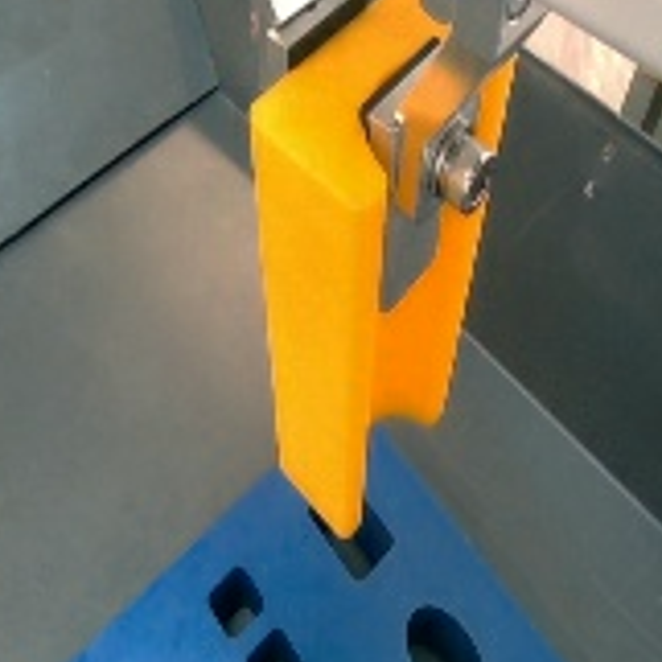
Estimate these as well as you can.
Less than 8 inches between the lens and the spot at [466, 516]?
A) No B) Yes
A) No
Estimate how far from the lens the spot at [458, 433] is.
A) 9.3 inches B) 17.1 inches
B) 17.1 inches
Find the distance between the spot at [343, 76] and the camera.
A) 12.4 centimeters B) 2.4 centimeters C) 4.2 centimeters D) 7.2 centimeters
A) 12.4 centimeters
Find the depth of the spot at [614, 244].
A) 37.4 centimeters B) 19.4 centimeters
A) 37.4 centimeters
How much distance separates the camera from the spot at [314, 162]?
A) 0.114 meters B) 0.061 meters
A) 0.114 meters
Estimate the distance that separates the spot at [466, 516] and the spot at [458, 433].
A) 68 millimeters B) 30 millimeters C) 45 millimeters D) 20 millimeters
C) 45 millimeters
